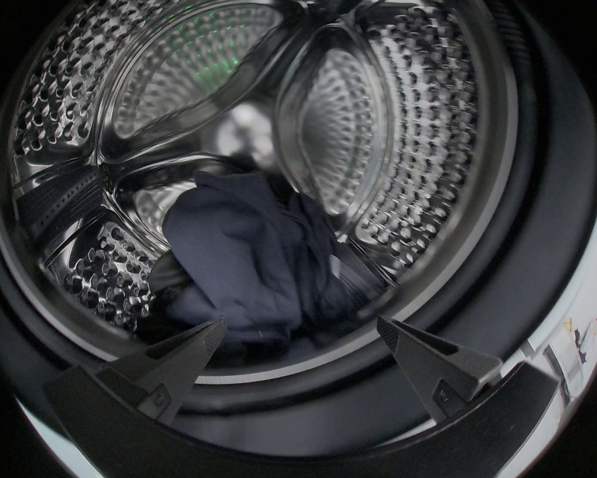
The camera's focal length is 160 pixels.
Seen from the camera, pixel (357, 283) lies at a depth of 20.6 cm.
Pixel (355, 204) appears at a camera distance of 30.8 cm.
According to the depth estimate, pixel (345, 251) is 27.6 cm from the camera.
